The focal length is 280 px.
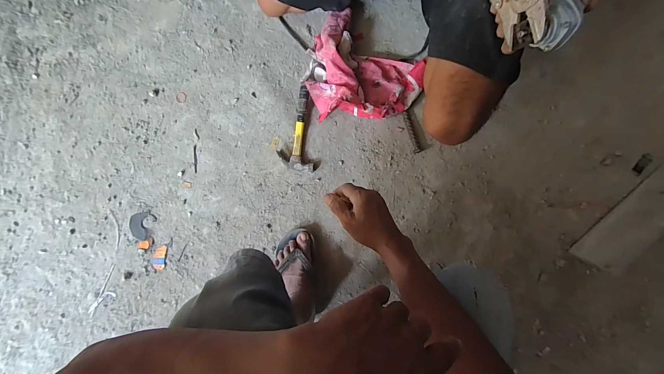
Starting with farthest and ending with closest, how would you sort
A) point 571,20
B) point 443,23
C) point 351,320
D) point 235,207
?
point 235,207 → point 443,23 → point 571,20 → point 351,320

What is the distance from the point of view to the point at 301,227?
744mm

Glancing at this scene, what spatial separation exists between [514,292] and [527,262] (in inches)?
3.21

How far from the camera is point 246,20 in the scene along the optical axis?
2.456 feet

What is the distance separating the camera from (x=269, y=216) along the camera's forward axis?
0.75 metres

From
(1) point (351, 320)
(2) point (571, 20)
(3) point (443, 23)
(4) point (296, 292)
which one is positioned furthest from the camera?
(4) point (296, 292)

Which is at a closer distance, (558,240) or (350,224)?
(350,224)

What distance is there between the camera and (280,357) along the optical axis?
0.585ft

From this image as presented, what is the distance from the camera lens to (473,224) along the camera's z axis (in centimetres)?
71.3

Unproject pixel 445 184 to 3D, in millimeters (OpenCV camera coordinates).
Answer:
(288, -7, 714)

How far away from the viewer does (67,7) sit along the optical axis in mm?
783

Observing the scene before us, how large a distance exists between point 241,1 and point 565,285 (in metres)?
1.11

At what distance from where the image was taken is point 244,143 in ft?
2.50

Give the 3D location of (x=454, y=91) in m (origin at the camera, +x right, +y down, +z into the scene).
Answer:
(0.209, -0.163, 0.477)

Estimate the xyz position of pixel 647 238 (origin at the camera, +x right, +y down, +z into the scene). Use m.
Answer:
(0.698, 0.114, 0.619)

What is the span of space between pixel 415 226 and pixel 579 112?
19.47 inches

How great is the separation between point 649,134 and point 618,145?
7.7cm

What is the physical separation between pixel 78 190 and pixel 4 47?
472 millimetres

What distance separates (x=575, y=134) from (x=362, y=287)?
65.8 centimetres

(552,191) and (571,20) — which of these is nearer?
(571,20)

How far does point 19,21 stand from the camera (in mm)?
803

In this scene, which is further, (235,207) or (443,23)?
(235,207)

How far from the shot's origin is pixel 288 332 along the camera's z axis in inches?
7.60
